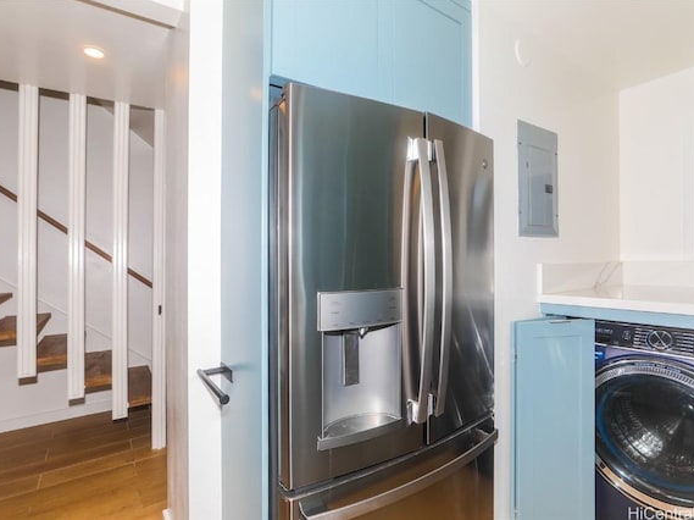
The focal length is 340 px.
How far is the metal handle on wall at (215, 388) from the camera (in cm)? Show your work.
Opposite edges: (222, 363), (222, 406)
Real span ~ 15.5 cm
Span in the image = 406 - 363 = 43 px
Distance from the camera = focal length * real span / span in the image = 340 * 15.5 / 43 = 122.6 cm
